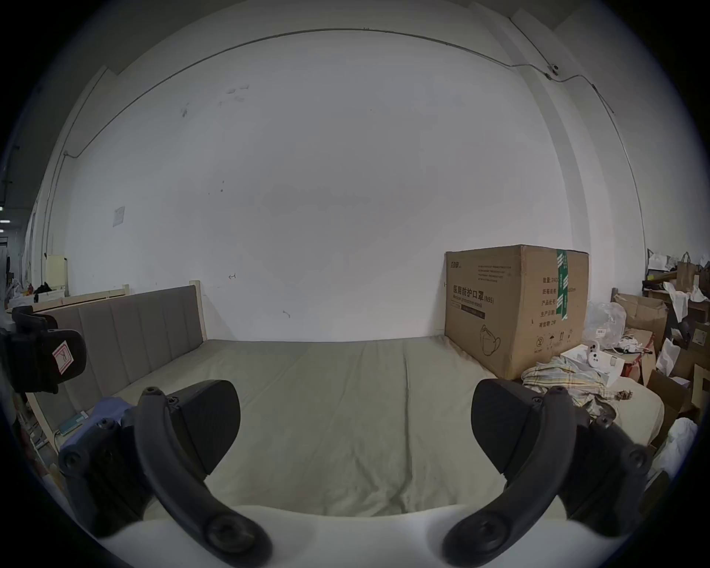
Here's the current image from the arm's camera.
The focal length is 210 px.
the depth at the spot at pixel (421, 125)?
It's roughly 1.055 m from the lens.

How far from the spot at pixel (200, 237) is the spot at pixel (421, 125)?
I get 1.575 m.

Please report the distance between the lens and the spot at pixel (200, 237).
That's 1.076 m.

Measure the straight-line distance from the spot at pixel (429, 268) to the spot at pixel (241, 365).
That's roughly 1.094 m.

